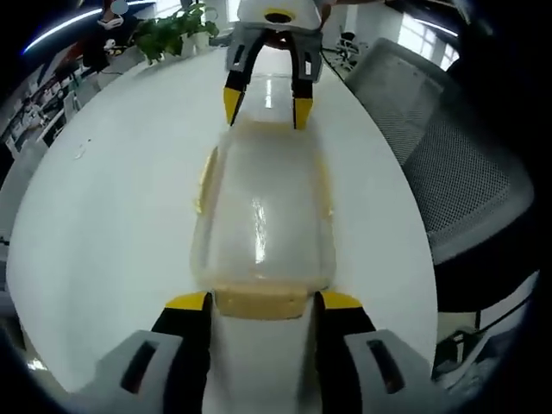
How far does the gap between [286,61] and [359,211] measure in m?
0.505

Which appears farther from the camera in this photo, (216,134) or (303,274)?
(216,134)

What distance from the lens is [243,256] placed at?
0.135 meters

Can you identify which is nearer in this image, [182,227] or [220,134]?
[182,227]

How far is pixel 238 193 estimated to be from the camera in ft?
0.540

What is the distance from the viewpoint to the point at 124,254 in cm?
13.0

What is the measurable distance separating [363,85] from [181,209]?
439mm

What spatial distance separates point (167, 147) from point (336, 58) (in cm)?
400.3

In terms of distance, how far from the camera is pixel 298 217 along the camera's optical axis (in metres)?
0.153

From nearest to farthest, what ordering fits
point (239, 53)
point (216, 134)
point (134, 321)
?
point (134, 321)
point (239, 53)
point (216, 134)

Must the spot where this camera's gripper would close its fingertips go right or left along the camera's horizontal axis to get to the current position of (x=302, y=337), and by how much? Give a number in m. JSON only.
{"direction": "right", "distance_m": 0.025}

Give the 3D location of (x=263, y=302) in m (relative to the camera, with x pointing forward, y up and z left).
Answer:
(0.108, -0.061, 0.005)

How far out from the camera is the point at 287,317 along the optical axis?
10.8 cm

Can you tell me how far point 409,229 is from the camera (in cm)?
14.7

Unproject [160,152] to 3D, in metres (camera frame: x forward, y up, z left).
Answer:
(0.198, 0.072, 0.142)

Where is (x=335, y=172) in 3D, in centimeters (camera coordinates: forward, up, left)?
(18.0, 3.6, -6.8)

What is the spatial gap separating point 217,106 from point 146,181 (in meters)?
0.163

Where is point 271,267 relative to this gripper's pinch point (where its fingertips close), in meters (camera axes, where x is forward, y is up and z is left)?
(0.007, 0.006, -0.003)

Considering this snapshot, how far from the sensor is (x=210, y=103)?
0.259 meters

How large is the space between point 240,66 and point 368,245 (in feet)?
0.733

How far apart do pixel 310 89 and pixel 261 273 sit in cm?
19.3

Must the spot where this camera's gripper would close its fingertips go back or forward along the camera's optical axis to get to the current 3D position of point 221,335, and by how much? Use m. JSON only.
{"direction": "back", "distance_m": 0.020}

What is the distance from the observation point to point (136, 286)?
0.383 feet

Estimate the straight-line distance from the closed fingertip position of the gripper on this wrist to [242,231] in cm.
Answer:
4.3

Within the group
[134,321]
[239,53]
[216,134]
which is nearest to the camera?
[134,321]

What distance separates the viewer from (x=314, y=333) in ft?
0.345

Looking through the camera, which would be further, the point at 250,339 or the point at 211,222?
the point at 211,222
